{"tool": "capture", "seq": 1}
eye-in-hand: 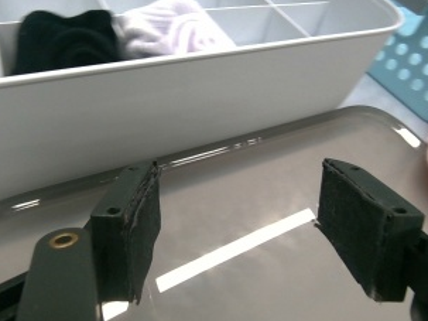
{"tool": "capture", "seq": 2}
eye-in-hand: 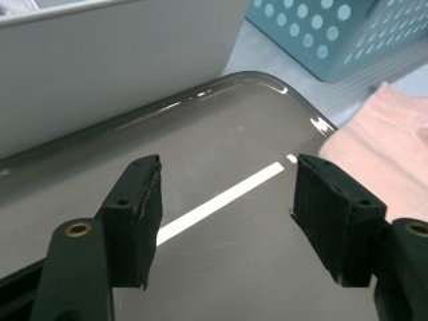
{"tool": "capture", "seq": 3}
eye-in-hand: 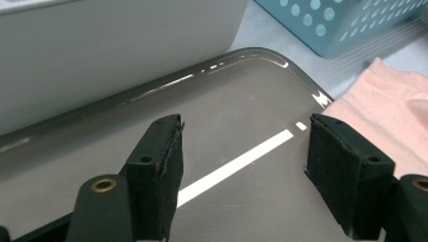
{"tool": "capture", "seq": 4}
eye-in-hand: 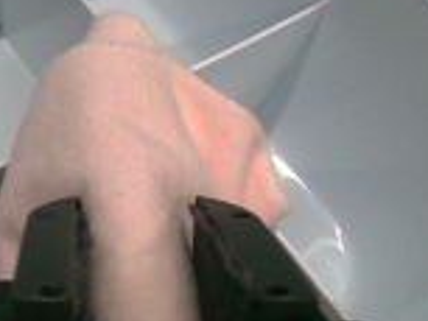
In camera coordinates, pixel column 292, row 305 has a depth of seven centimetres.
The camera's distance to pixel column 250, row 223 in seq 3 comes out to fifteen centimetres.
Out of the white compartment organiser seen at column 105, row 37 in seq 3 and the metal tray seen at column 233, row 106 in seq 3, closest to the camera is the white compartment organiser.
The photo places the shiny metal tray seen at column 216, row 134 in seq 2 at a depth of eighteen centimetres.
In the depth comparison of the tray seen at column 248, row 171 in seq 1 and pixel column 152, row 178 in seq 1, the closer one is pixel column 152, row 178 in seq 1.
